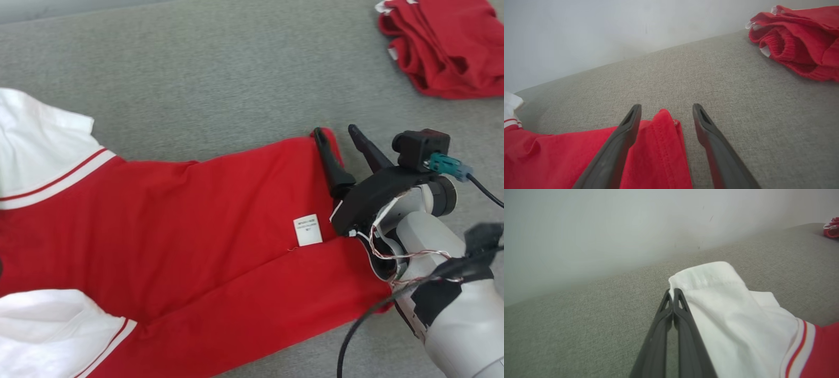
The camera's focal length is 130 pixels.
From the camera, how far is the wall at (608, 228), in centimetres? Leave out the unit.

28.2

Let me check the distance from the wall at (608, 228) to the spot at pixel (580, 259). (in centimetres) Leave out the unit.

10.0

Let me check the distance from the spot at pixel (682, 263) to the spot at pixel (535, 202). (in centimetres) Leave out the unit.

27.9

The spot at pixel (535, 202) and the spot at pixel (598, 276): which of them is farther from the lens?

spot at pixel (598, 276)

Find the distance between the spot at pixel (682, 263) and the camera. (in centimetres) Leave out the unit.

24.0

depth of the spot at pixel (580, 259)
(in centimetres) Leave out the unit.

29.8

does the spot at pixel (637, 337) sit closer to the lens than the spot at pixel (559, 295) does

yes

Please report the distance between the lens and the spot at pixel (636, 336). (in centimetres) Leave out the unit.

13.7

